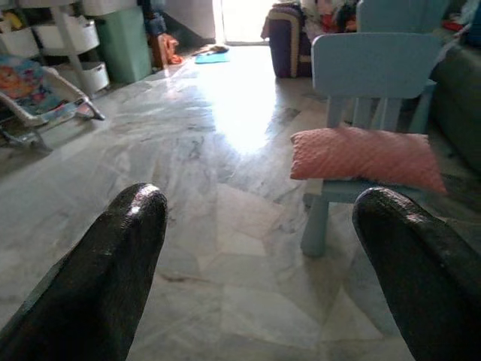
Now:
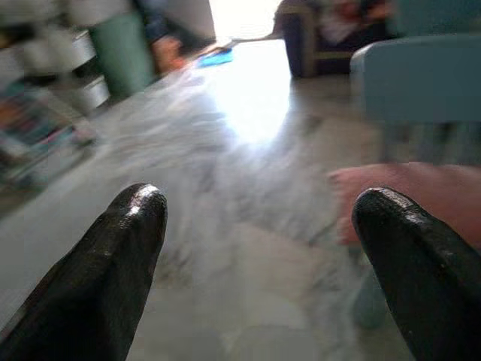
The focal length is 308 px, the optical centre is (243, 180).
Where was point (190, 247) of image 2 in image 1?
[176, 199]
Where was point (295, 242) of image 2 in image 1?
[264, 199]
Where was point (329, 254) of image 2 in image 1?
[290, 208]
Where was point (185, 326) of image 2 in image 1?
[168, 252]
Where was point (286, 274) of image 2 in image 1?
[254, 220]
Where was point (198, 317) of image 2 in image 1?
[180, 246]
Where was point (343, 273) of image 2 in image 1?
[299, 220]
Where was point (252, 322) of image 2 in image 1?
[222, 251]
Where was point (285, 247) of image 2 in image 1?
[255, 201]
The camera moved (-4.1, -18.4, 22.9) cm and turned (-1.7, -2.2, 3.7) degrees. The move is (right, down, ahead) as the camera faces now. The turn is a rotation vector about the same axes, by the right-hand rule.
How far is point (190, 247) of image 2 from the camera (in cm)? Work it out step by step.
In image 1: (176, 199)
Lens distortion: small
Without the rotation = (176, 199) rotated by (1.7, 2.2, -3.7) degrees = (189, 194)
Parallax in y = 194 - 247 = -53 px
Pixels from centre = 194 - 180 = 14 px
Depth = (focal length * move down - pixels from centre * move ahead) / parallax = (308 * (-18.4) - 14 * 22.9) / (-53) = (-5667.2 - 320.6) / (-53) = -5987.8 / (-53) = 113.0 cm
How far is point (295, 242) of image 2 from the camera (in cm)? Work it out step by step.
In image 1: (264, 199)
Lens distortion: small
Without the rotation = (264, 199) rotated by (1.7, 2.2, -3.7) degrees = (277, 188)
Parallax in y = 188 - 242 = -54 px
Pixels from centre = 188 - 180 = 8 px
Depth = (focal length * move down - pixels from centre * move ahead) / parallax = (308 * (-18.4) - 8 * 22.9) / (-54) = (-5667.2 - 183.2) / (-54) = -5850.4 / (-54) = 108.3 cm
